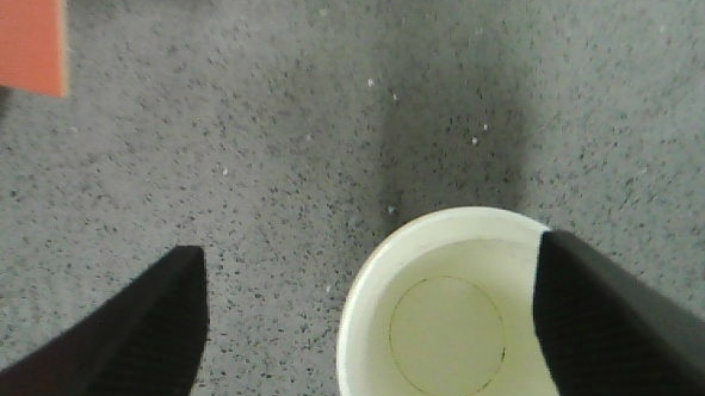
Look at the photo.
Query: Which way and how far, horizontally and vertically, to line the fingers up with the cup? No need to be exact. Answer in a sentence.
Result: Relative to where the gripper currently aims, the cup lies 4 centimetres to the right and 14 centimetres down.
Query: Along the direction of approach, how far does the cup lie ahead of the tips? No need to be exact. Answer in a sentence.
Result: Measured along the approach axis, the fingertips are short of the cup by 13 centimetres.
